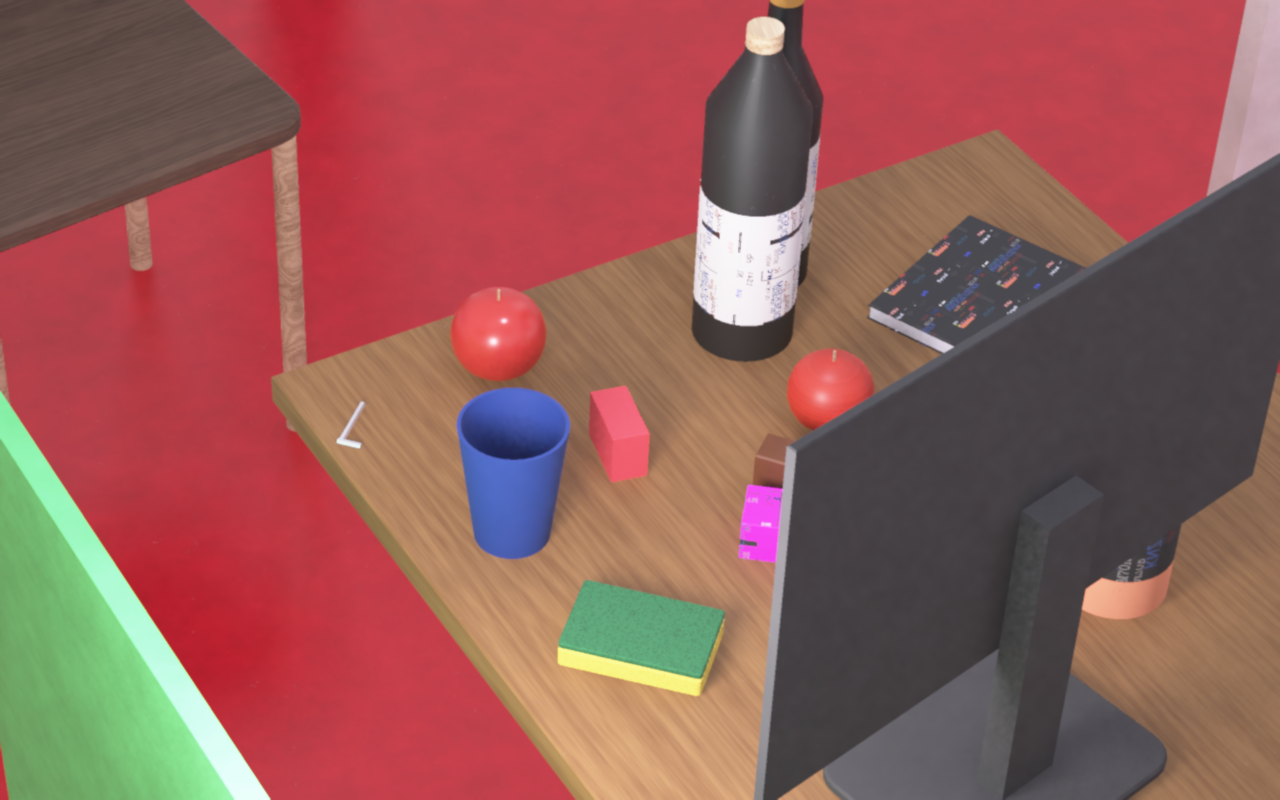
Input: I'd like to know the distance between the monitor at [1015, 521] and the block at [618, 433].
Output: 48 centimeters
Input: I want the one farther from the camera, point [784, 347] or the monitor at [1015, 521].
Output: Point [784, 347]
Input: depth of the block at [618, 433]
Output: 237 centimeters
Input: Range to the bottle at [752, 202]?
Output: 241 centimeters
Input: Distance of point [926, 740] from the lens?
Output: 218 centimeters
